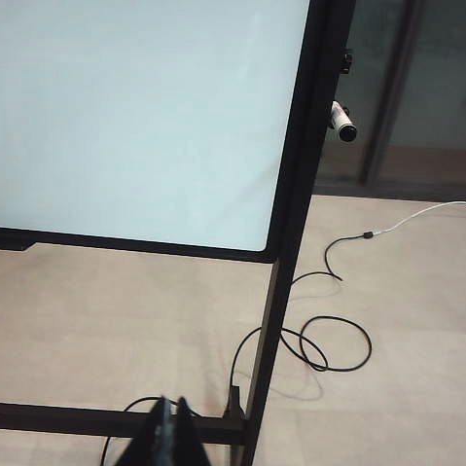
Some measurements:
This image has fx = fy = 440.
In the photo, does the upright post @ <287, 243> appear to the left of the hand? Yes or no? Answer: no
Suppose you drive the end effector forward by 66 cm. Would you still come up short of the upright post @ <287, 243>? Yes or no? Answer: no
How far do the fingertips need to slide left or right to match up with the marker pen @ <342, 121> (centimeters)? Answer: right 11.8 cm
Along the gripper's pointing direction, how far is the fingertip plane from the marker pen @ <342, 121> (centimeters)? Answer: about 33.4 cm
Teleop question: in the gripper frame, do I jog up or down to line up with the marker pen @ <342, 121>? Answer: down
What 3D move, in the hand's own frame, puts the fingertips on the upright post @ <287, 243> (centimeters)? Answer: right 8.5 cm, down 19.3 cm, forward 36.2 cm
